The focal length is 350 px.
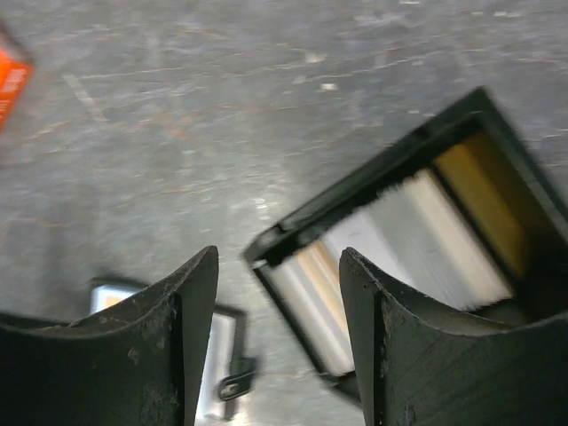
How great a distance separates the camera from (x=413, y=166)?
20.8 centimetres

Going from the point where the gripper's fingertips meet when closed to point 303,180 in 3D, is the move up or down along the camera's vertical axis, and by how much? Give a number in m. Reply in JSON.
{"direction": "up", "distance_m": 0.044}

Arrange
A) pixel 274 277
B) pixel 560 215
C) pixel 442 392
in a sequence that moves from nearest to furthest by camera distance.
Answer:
pixel 442 392
pixel 560 215
pixel 274 277

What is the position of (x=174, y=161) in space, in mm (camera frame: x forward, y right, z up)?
(306, -95, 47)

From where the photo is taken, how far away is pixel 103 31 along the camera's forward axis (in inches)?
12.37

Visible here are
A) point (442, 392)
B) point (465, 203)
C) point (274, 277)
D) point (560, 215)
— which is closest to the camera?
point (442, 392)

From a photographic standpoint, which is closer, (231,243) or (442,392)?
(442,392)

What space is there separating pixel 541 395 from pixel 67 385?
0.205ft

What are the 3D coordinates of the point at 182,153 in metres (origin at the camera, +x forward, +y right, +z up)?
(0.302, -0.087, 0.053)

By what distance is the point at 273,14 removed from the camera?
0.267 meters

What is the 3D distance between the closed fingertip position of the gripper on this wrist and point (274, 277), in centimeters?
9.4

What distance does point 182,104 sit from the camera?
0.297 meters

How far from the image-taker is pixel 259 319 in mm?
297

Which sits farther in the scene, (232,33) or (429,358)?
(232,33)

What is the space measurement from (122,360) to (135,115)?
29.7 cm

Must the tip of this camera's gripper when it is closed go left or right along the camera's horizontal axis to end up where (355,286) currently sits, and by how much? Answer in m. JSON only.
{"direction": "right", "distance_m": 0.027}

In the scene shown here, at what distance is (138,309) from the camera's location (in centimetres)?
8.5

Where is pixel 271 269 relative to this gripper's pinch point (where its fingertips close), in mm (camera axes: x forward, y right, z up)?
(90, -6, -20)

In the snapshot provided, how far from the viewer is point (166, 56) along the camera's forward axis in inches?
11.71

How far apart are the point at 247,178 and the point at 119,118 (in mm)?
139

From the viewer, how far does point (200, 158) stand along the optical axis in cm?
29.8

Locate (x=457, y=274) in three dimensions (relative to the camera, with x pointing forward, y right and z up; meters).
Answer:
(0.204, 0.103, -0.036)

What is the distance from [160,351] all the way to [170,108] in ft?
0.866

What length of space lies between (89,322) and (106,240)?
294 millimetres

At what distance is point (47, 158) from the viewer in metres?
0.349

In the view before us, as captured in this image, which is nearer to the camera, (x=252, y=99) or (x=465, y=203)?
(x=465, y=203)

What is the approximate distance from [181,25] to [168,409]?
298 millimetres
